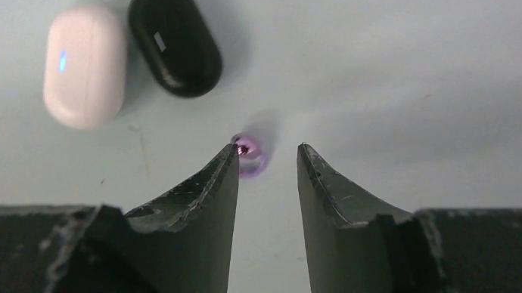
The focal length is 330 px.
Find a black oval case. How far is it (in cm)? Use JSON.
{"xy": [171, 34], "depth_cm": 17.2}
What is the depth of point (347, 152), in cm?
20.7
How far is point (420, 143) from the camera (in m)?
0.213
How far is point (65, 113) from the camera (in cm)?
16.6
